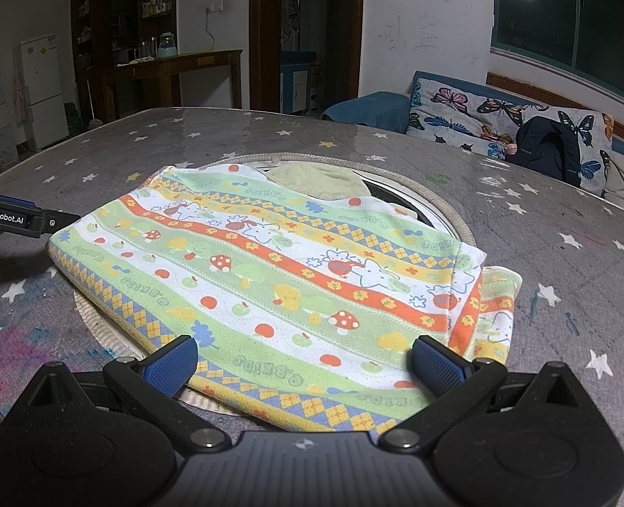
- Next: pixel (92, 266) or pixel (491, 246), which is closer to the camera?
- Pixel (92, 266)
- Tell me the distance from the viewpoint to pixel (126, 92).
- Approx. 281.0 cm
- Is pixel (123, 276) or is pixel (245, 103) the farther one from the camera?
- Pixel (245, 103)
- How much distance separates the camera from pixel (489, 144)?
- Approx. 132.0 cm
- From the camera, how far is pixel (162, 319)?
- Approx. 13.7 cm
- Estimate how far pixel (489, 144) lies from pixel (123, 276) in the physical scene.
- Approx. 157.7 cm
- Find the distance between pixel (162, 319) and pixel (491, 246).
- Approx. 22.6 cm
